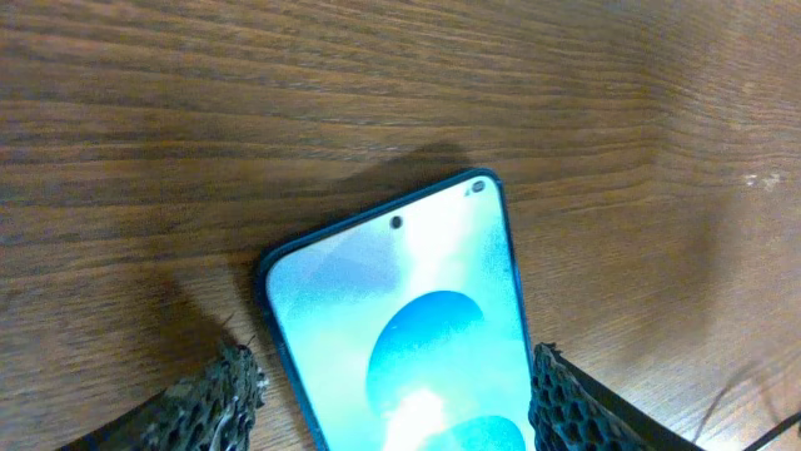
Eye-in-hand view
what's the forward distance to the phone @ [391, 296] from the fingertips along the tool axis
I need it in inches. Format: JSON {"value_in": 0.6}
